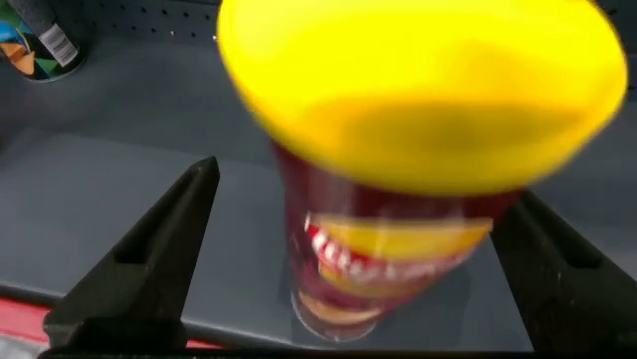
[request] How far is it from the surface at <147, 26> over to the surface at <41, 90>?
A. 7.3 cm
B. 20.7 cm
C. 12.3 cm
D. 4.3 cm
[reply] C
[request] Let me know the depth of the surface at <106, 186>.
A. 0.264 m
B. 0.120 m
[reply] A
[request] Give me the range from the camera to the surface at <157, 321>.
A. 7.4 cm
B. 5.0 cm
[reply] A
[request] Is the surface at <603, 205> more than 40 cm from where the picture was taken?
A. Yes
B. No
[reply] B
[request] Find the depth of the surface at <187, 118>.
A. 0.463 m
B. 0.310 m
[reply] B
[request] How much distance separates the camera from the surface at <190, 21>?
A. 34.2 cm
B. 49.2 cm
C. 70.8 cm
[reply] A
